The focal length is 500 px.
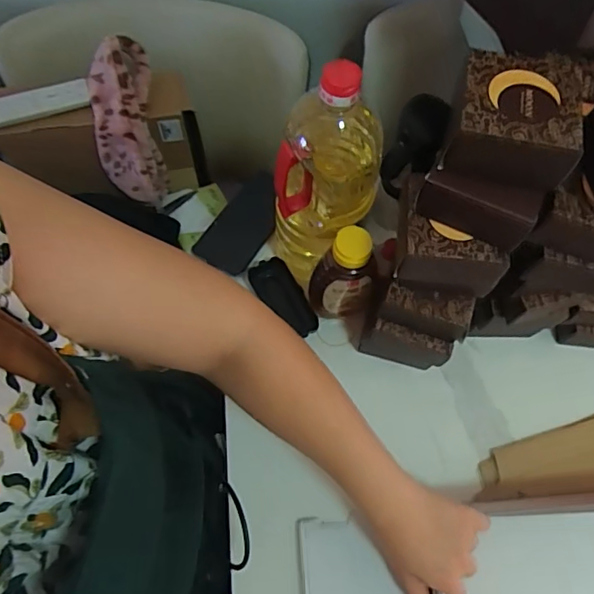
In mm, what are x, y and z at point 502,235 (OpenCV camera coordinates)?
(168, -50, 411)

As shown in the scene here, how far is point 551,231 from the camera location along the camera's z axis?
16.13 inches

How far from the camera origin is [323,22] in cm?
78.4

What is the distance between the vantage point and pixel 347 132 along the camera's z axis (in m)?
0.49

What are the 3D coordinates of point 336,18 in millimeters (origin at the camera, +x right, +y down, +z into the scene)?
(62, -432, 781)

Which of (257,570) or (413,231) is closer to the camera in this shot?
(413,231)

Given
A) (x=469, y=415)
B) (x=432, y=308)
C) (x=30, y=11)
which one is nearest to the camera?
(x=432, y=308)

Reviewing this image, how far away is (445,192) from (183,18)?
541 mm

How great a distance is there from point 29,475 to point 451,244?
0.34 metres

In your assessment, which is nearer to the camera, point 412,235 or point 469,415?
point 412,235

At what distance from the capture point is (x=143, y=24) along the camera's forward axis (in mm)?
733

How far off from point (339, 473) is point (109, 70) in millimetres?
574

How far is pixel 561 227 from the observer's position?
0.40 metres

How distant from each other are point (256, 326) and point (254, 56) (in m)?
0.52

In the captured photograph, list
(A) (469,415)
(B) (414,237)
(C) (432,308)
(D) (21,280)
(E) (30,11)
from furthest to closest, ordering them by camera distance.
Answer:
(E) (30,11) > (A) (469,415) > (C) (432,308) > (B) (414,237) > (D) (21,280)

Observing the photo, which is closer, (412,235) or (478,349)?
(412,235)

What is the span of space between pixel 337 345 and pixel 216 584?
29.7 cm

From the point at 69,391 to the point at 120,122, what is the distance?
1.581 feet

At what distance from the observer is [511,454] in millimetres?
574

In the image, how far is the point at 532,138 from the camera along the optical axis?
0.36 m

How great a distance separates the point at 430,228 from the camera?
435mm

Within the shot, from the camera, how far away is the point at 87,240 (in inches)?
11.74

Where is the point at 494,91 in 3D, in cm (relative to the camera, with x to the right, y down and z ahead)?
(14.5, -15.1, 36.9)
